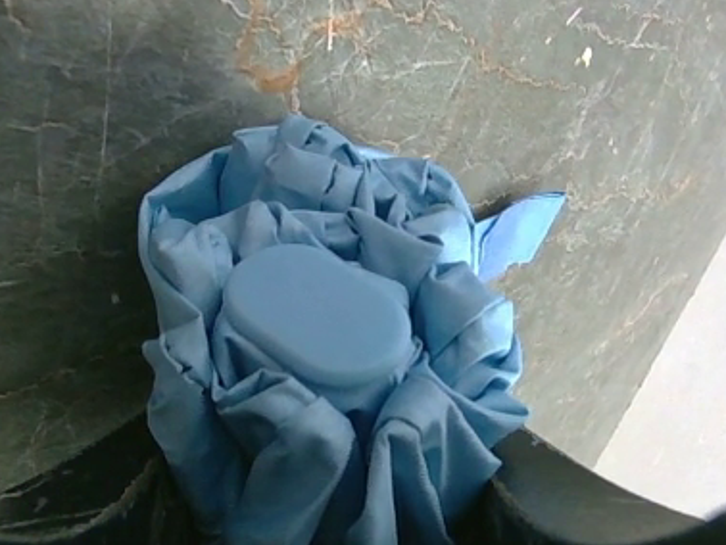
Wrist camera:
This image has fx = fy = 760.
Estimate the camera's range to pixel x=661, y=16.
10.4 inches
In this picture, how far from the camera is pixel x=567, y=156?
10.0 inches
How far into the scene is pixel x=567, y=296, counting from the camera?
13.4 inches
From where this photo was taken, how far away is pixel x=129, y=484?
3.2 inches
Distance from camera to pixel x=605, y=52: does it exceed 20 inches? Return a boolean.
false
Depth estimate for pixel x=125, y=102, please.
4.1 inches
